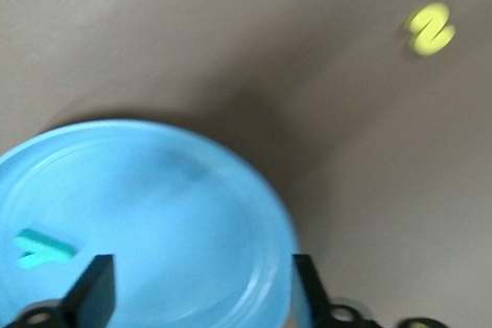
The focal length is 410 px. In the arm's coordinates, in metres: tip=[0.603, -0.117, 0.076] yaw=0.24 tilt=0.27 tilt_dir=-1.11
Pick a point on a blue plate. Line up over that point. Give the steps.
Blue plate: at (196, 231)
Going straight down, the gripper lands at: (203, 185)
Error right in the image ≈ -0.006 m
Error up in the image ≈ -0.033 m
Image right, in the arm's axes = (cos(yaw), sin(yaw)) = (cos(0.24), sin(0.24)) = (0.971, 0.238)
Image up, in the arm's axes = (-sin(yaw), cos(yaw)) = (-0.238, 0.971)
Move = error right × image right + error up × image up = -0.006 × (0.971, 0.238) + (-0.033) × (-0.238, 0.971) = (0.002, -0.033) m
Target = tip + move = (0.603, -0.117) + (0.002, -0.033) = (0.605, -0.150) m
Length of the move = √(0.002² + (-0.033)²) = 0.033 m
Already lined up (within 0.02 m)? 0.033 ≥ 0.02, so no
